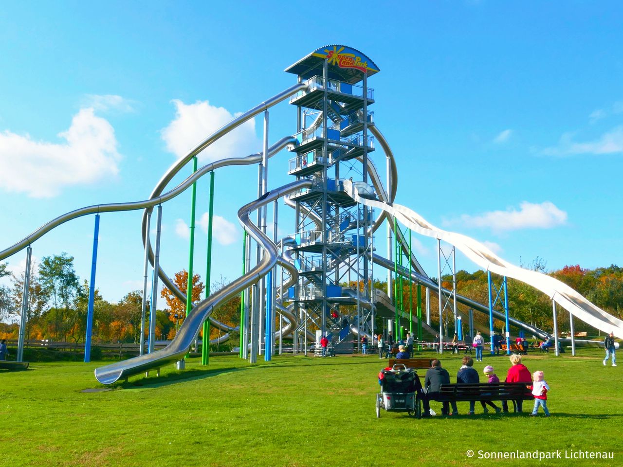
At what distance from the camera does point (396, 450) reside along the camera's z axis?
8.83 metres

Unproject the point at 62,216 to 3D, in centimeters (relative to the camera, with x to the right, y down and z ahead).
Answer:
(-1268, -86, 3111)

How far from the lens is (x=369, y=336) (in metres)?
38.4

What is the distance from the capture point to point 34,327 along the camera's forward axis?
58.8 meters

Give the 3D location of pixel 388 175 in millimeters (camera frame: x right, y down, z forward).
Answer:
(5837, -4391, 46500)

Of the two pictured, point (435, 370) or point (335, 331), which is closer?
point (435, 370)

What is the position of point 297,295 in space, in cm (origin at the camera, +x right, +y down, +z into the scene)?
(-91, 390, 3866)

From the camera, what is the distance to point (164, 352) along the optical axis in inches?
820

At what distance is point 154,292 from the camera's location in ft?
90.0

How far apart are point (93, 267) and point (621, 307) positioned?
49.0m

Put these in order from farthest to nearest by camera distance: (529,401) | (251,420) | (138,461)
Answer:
(529,401) → (251,420) → (138,461)

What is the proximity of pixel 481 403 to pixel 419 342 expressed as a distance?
72.9 feet

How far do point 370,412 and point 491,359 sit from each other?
15207 mm

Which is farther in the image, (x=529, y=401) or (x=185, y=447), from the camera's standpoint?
(x=529, y=401)

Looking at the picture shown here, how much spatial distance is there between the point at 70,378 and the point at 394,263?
2317 cm

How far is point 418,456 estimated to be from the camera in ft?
27.8

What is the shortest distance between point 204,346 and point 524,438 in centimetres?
1847

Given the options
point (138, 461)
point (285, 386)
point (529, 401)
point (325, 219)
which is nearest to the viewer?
point (138, 461)

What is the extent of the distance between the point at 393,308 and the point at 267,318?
14392 mm

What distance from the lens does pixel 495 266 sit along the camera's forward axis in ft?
84.3

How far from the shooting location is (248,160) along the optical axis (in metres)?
34.6

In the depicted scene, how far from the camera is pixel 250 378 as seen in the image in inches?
776

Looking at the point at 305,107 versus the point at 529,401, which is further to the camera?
the point at 305,107
